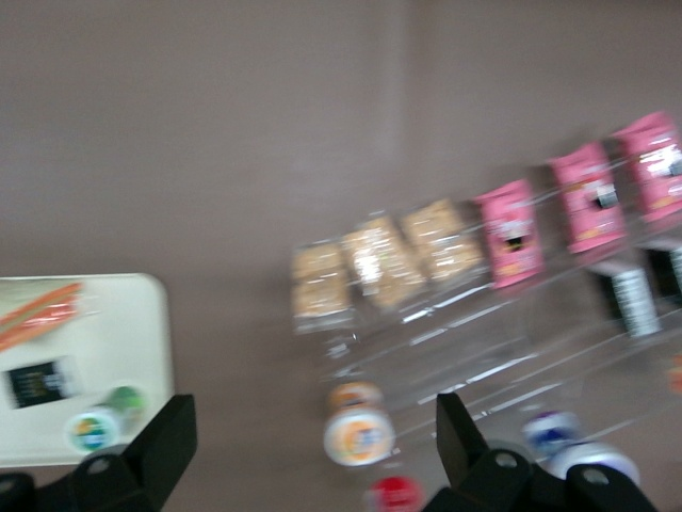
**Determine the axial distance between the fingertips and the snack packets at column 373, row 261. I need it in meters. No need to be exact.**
Approx. 0.37 meters.

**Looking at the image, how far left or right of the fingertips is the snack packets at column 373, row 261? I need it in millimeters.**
43 millimeters to the right.

